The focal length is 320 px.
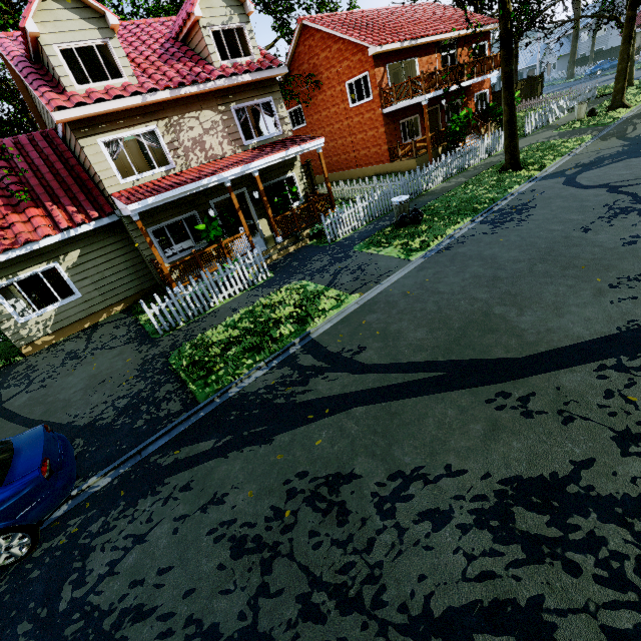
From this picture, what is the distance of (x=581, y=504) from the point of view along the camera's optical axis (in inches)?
127

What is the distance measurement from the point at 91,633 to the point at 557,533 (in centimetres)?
500

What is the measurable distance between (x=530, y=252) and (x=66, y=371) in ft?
42.4

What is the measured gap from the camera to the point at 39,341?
1142 centimetres

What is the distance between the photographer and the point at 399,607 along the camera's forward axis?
296 cm

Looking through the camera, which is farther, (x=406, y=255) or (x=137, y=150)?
(x=137, y=150)

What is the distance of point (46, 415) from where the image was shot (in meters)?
7.58

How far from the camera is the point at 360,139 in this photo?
21703 mm

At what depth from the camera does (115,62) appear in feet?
36.1

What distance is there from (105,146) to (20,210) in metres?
3.55

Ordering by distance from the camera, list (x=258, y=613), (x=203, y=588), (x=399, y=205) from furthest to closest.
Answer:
1. (x=399, y=205)
2. (x=203, y=588)
3. (x=258, y=613)

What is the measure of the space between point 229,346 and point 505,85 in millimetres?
14902

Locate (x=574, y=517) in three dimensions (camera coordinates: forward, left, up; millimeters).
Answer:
(3166, -2508, -1944)

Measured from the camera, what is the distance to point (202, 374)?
7.25 meters

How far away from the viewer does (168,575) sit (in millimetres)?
3793

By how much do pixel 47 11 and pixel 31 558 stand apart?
1344 centimetres

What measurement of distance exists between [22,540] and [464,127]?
23.7 meters

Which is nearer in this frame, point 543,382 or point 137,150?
point 543,382

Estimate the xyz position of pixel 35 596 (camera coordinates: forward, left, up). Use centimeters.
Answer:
(404, 359, -348)

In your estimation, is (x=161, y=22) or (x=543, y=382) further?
(x=161, y=22)

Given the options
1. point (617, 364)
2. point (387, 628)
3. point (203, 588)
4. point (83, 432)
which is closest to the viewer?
point (387, 628)

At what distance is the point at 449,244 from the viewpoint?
968cm

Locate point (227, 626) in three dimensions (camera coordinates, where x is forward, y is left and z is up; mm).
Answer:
(3205, 926, -3060)
